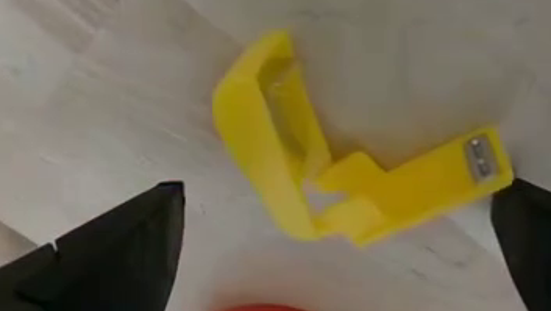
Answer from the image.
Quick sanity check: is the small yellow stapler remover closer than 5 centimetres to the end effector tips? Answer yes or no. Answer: Yes
